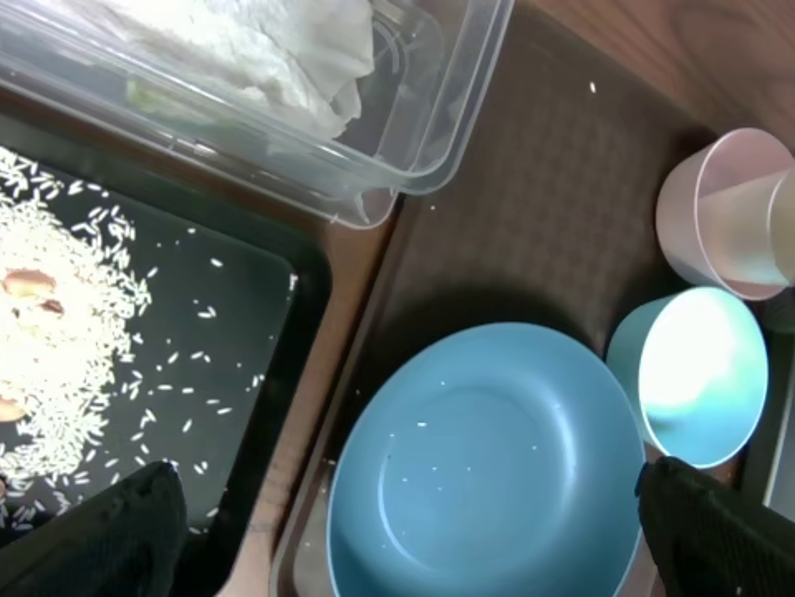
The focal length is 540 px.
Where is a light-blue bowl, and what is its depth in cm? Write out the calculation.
Pixel: (686, 354)
Edges: (661, 299), (734, 453)
Size in pixels = sqrt((734 - 661)^2 + (453 - 299)^2) = 170 px
True size: about 11.6 cm
Distance from the camera = focal length * true size / size in pixels = 540 * 11.6 / 170 = 36.8 cm
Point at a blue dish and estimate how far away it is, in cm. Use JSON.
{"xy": [482, 499], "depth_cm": 33.6}
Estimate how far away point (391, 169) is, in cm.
25.9
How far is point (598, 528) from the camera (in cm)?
33.7
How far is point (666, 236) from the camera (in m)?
0.391
